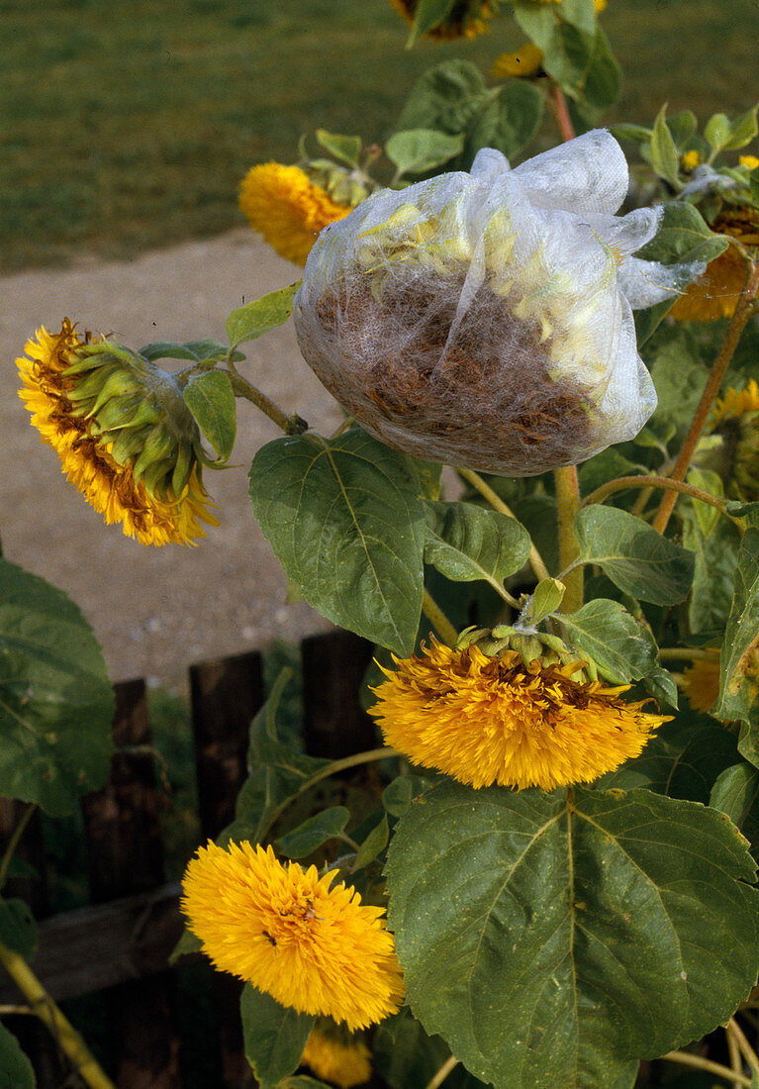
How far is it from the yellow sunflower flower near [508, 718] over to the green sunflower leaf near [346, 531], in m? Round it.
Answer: Around 0.15 m, point to point.
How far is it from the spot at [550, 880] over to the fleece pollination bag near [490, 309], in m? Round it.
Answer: Around 0.36 m, point to point.
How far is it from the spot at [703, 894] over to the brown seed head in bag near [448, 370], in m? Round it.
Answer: Around 0.35 m, point to point.
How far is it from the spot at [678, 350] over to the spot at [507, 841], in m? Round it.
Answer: Around 0.50 m, point to point.
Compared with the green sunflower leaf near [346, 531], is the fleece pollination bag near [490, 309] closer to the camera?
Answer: yes
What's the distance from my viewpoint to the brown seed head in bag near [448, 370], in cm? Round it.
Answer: 74 cm.
